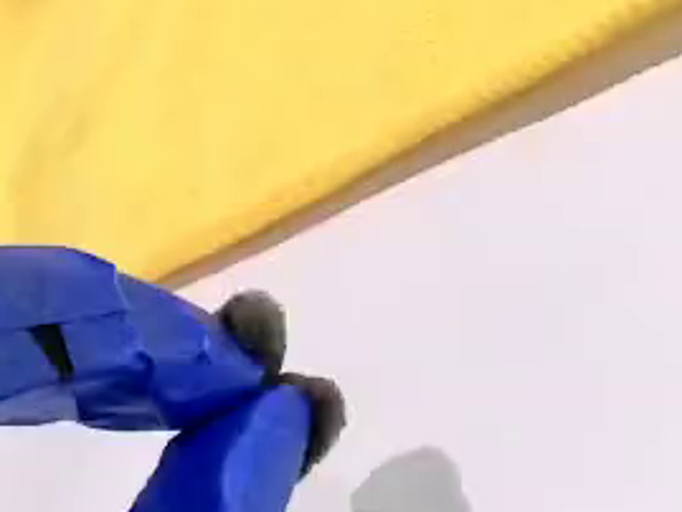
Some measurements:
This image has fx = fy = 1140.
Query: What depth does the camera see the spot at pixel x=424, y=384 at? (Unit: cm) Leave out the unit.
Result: 16.1
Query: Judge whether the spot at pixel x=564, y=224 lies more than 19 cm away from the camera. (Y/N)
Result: N
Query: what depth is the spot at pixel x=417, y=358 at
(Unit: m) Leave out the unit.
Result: 0.163
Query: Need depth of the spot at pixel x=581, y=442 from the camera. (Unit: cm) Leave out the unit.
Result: 13.7
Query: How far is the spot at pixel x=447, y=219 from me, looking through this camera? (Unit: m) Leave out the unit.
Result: 0.165
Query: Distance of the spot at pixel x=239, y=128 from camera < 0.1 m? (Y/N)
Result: N
